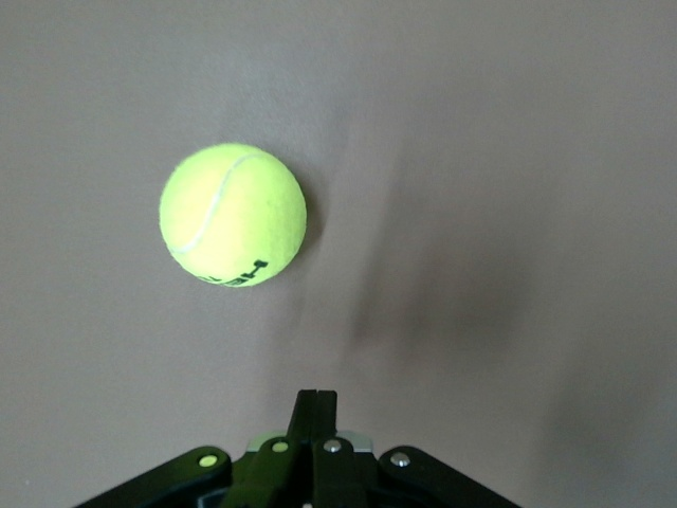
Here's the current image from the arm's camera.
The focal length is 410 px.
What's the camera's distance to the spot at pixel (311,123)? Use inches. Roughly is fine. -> Roughly 8 inches.
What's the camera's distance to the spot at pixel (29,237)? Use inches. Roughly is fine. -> Roughly 9 inches.
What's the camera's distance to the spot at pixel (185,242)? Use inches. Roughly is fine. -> Roughly 6 inches.
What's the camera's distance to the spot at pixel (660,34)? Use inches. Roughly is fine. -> Roughly 8 inches.
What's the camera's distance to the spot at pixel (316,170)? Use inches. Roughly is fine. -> Roughly 8 inches.
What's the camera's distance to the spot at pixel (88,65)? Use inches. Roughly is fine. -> Roughly 8 inches.
